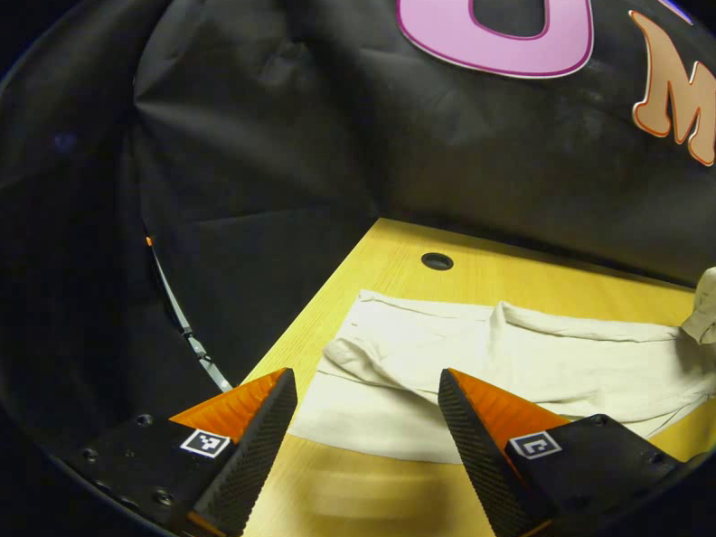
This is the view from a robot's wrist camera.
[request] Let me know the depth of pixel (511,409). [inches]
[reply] 3.7 in
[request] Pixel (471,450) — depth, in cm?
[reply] 8.5 cm
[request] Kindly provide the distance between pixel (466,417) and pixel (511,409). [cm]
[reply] 1.9 cm
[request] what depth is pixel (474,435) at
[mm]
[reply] 86 mm
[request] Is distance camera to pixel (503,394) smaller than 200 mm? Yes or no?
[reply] yes
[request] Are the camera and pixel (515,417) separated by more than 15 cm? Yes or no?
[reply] no
